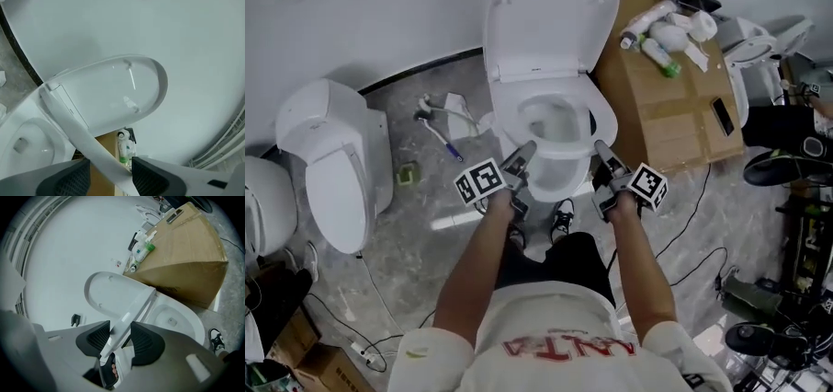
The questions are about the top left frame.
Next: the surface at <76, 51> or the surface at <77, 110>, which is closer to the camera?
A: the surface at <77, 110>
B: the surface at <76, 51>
A
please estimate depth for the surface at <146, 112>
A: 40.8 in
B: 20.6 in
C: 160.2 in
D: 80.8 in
B
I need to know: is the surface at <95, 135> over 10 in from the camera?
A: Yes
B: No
A
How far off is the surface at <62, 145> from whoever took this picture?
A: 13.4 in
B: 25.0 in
A
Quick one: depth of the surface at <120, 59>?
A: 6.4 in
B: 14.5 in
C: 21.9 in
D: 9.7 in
B
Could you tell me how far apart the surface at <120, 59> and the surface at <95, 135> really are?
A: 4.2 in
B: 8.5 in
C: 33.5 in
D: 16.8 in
D
